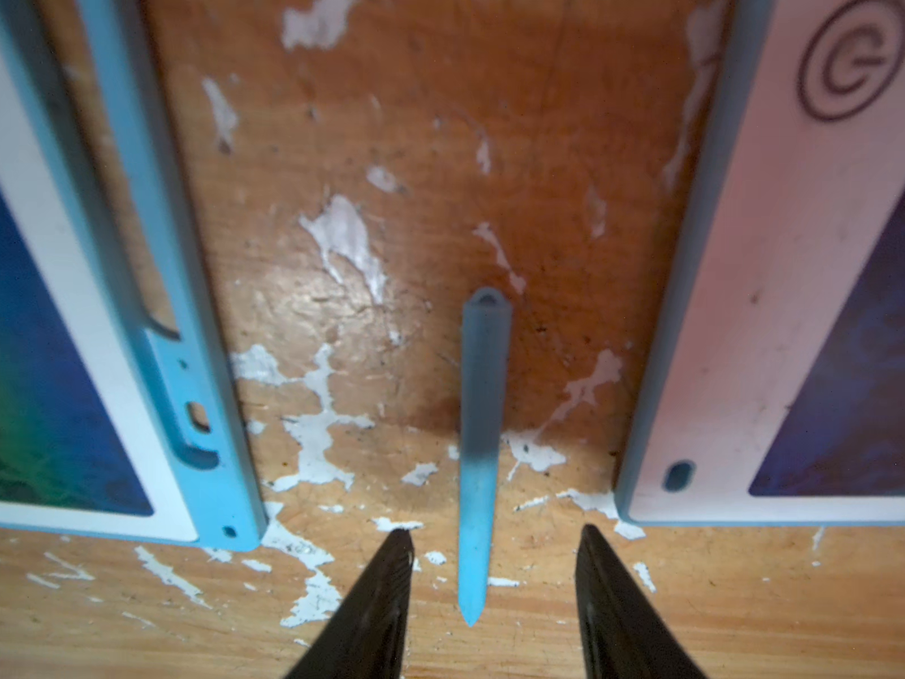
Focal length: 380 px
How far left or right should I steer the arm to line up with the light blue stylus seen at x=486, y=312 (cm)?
0.3 centimetres left.
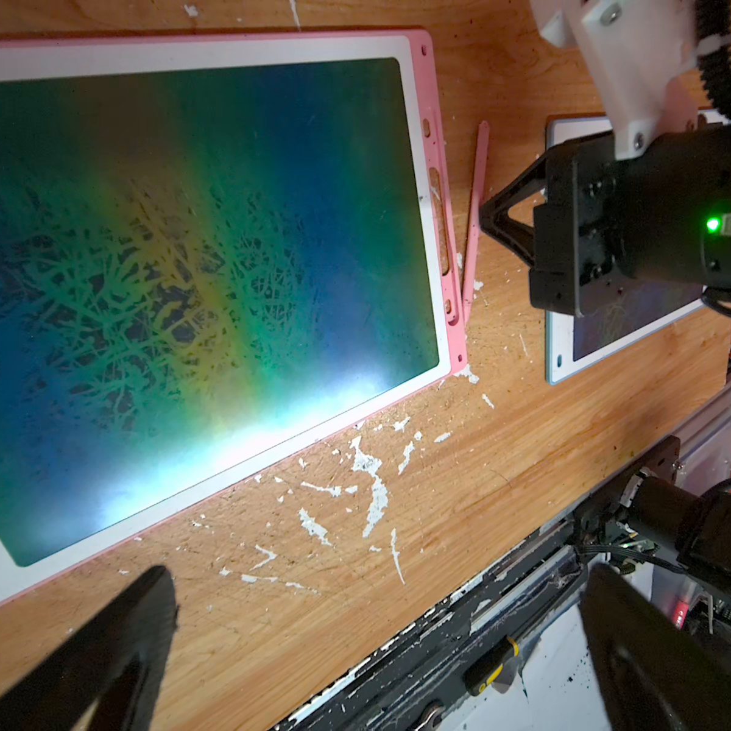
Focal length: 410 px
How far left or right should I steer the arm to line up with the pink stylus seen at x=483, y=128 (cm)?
6.8 centimetres right.
